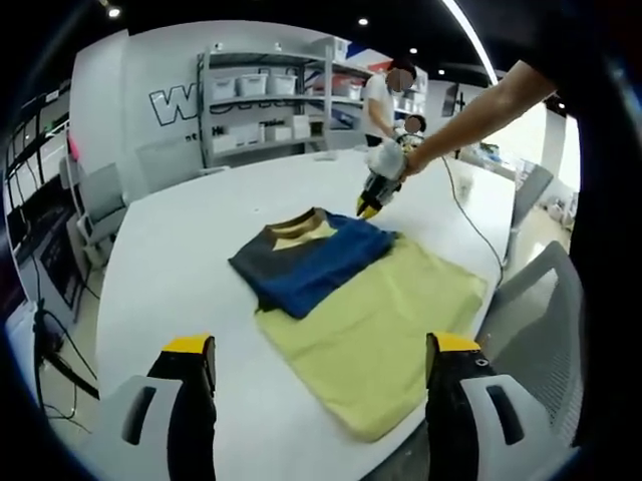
Which sits closer to the camera, the spot at pixel (427,161) or the spot at pixel (377,221), in this frame?
Options: the spot at pixel (427,161) | the spot at pixel (377,221)
Answer: the spot at pixel (427,161)
Which sits closer to the camera, the spot at pixel (496,262) or the spot at pixel (194,165), in this frame?
Options: the spot at pixel (194,165) | the spot at pixel (496,262)
Answer: the spot at pixel (496,262)
Which sits closer to the camera, the spot at pixel (337,222) or the spot at pixel (195,325), in this frame?
Options: the spot at pixel (337,222) | the spot at pixel (195,325)
Answer: the spot at pixel (195,325)
Quick one: depth of the spot at pixel (326,338)?
Options: 17.9 cm | 12.3 cm | 37.4 cm | 25.8 cm
Answer: 25.8 cm
How far does the spot at pixel (326,338) sit from the spot at pixel (194,165)?
Options: 451.4 cm | 267.7 cm | 1284.1 cm | 761.4 cm
Answer: 267.7 cm
Let me check the distance from the spot at pixel (427,161) to the spot at pixel (337,222).
Options: 14.6 cm | 8.4 cm | 25.3 cm | 44.0 cm
Answer: 25.3 cm
I'd like to know the distance between the spot at pixel (195,325) and the spot at pixel (496,262).
Options: 14.5 cm | 130.0 cm | 30.1 cm | 62.5 cm
Answer: 62.5 cm
